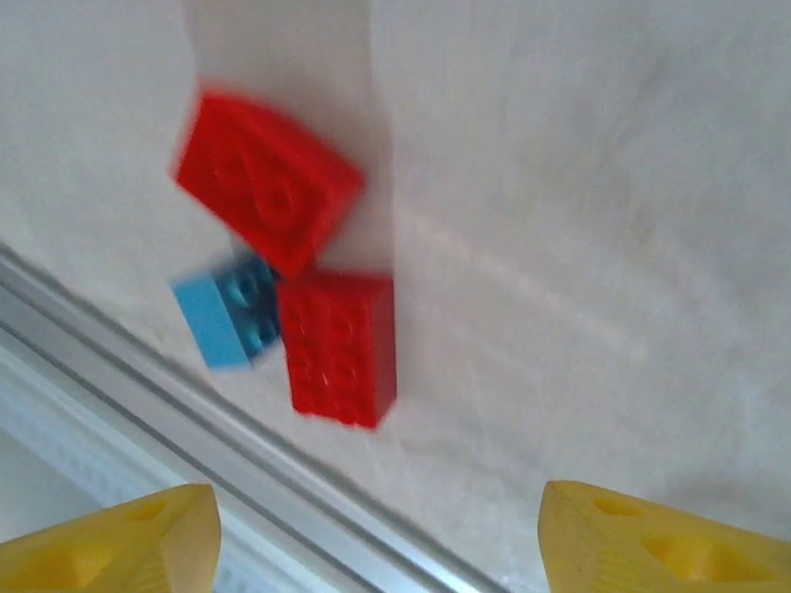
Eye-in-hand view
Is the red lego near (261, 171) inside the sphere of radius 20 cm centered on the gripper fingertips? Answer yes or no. yes
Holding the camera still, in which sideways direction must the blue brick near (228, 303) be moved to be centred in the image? right
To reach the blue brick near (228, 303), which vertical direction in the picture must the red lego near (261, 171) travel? down
